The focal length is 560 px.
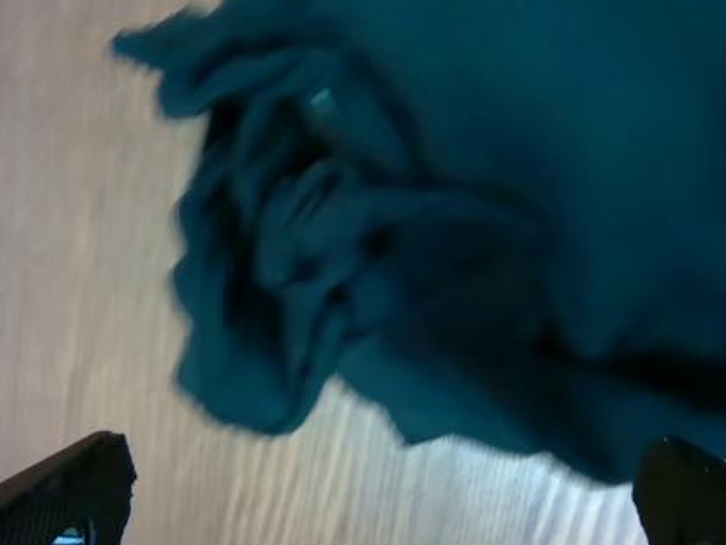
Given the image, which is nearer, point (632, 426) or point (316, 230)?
point (632, 426)

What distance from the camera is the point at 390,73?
0.499 feet

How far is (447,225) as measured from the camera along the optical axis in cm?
15.9

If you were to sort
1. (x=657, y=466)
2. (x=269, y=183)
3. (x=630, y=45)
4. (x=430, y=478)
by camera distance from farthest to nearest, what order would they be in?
(x=430, y=478) → (x=269, y=183) → (x=630, y=45) → (x=657, y=466)

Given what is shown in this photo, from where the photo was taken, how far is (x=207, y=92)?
0.225m

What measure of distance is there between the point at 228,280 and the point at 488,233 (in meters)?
0.094

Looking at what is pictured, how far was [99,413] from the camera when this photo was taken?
349mm

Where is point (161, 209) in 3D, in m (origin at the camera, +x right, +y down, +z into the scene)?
(-0.112, -0.035, 0.315)

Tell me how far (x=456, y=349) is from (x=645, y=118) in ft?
0.280

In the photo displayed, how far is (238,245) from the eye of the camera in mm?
203

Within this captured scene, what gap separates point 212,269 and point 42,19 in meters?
0.243

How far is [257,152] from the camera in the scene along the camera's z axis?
0.688ft

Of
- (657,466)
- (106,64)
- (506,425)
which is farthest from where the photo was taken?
(106,64)

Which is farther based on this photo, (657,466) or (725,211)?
(725,211)

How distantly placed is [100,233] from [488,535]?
269 millimetres

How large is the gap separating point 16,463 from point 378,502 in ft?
0.838

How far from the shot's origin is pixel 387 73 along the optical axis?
0.154m

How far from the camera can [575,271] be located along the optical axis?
6.02 inches

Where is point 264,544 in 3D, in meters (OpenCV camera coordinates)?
(-0.054, 0.151, 0.316)

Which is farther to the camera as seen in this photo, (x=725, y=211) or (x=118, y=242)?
(x=118, y=242)

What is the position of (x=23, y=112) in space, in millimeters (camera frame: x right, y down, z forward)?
(-207, -97, 343)

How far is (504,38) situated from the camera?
134 millimetres
